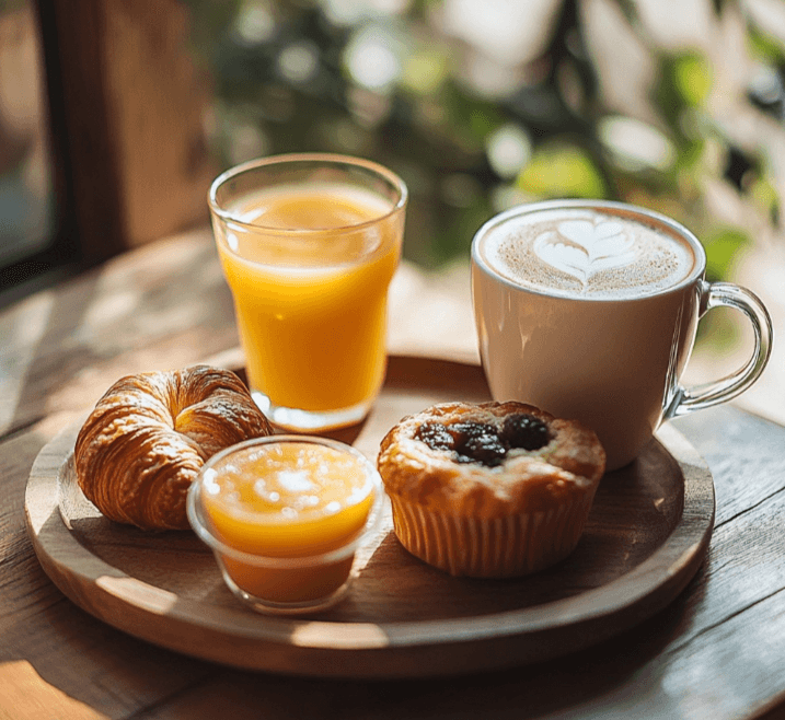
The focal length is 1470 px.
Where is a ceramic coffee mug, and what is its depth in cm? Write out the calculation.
Position in the image: (601, 316)
Edges: (472, 251), (746, 388)
Size in the image = sqrt((746 - 472)^2 + (388 - 251)^2) = 306 px
True size: about 12.3 cm
Distance = focal length * true size / size in the image = 1470 * 12.3 / 306 = 59.1 cm
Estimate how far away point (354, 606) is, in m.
0.521
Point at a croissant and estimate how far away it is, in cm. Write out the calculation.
Position in the image: (161, 440)
Edges: (87, 497), (240, 381)
Size in the image = sqrt((240 - 87)^2 + (497 - 381)^2) = 192 px
True size: about 7.3 cm
Distance = focal length * true size / size in the image = 1470 * 7.3 / 192 = 55.9 cm
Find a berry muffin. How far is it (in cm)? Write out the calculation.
Position in the image: (489, 487)
Edges: (384, 483), (595, 489)
Size in the image = sqrt((595 - 384)^2 + (489 - 483)^2) = 211 px
True size: about 7.6 cm
Distance = focal length * true size / size in the image = 1470 * 7.6 / 211 = 52.9 cm
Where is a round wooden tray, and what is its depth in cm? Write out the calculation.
Position in the image: (392, 581)
Edges: (53, 576), (704, 554)
Size in the image = sqrt((704 - 53)^2 + (576 - 554)^2) = 651 px
True size: about 23.4 cm
Distance = focal length * true size / size in the image = 1470 * 23.4 / 651 = 52.8 cm
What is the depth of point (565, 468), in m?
0.531
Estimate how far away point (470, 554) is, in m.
0.529
